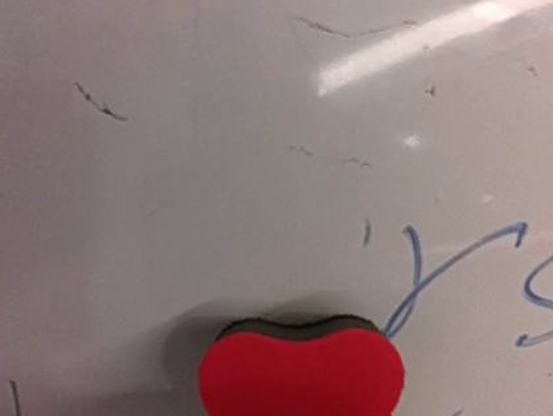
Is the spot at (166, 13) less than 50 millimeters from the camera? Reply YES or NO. NO
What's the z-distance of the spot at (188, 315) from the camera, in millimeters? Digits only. 95
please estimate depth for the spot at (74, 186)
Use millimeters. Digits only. 85
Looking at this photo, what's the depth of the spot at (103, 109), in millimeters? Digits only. 79
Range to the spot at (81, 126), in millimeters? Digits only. 80
